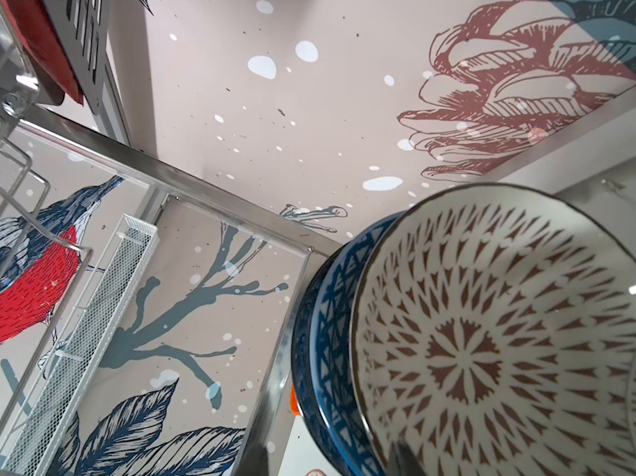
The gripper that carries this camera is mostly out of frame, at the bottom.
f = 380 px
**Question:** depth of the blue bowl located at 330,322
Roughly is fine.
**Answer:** 15 cm

